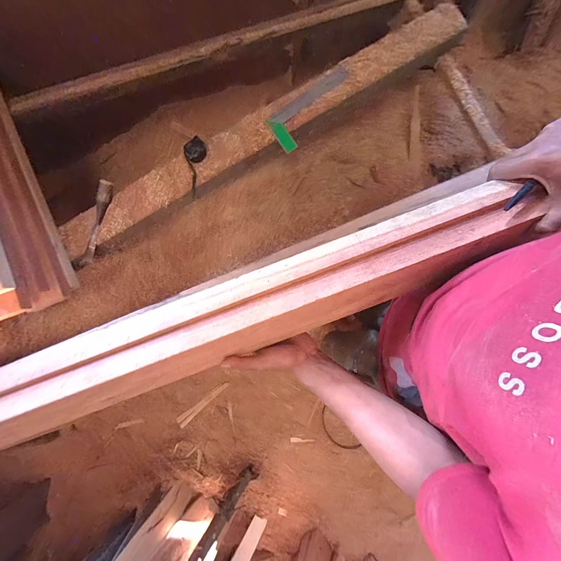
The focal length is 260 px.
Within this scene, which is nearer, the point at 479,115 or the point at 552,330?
the point at 552,330

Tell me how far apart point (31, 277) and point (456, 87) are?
1429mm

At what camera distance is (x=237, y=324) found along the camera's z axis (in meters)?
0.330

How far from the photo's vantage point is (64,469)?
1.121 m

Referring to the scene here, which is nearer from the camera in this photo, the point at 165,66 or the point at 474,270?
the point at 474,270

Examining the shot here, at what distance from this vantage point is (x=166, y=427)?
1282mm

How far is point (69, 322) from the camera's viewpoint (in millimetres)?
1075

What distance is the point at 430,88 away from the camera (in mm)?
1148

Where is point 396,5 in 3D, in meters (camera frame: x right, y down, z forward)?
(0.425, -1.006, 0.956)

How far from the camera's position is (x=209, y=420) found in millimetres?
1297

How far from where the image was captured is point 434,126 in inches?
44.70

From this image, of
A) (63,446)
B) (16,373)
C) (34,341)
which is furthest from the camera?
(63,446)

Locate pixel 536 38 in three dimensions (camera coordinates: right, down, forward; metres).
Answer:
(1.094, -1.037, 1.119)

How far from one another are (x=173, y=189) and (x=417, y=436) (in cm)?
83.5

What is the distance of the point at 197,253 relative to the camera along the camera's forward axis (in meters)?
1.015

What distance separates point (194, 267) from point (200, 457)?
0.908m

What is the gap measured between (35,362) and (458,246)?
0.566 m

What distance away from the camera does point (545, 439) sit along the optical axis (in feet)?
0.485

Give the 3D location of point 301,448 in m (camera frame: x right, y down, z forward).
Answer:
(0.100, 0.817, 1.273)

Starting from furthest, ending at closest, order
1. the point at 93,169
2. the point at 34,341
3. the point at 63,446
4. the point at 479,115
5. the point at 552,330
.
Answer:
the point at 93,169 → the point at 63,446 → the point at 34,341 → the point at 479,115 → the point at 552,330

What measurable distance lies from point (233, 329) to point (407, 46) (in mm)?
1029

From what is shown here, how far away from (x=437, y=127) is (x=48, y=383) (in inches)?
58.68

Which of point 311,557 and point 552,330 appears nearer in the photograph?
point 552,330
